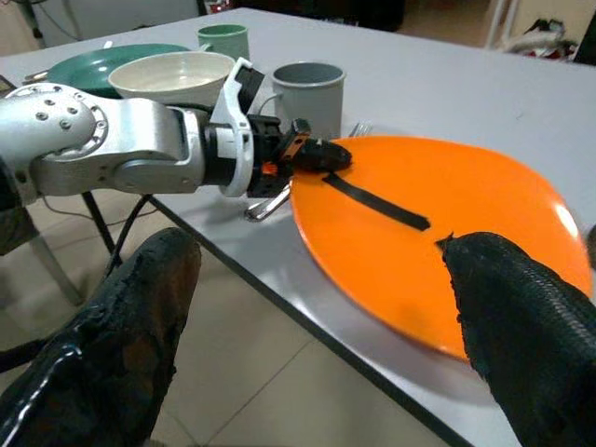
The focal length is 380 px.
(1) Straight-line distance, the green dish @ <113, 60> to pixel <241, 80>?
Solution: Roughly 49.6 centimeters in a straight line.
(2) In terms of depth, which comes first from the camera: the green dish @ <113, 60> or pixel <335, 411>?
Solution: The green dish @ <113, 60>, I think.
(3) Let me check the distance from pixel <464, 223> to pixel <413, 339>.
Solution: roughly 12.8 centimeters
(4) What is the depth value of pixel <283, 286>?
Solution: Estimated at 28.2 centimeters.
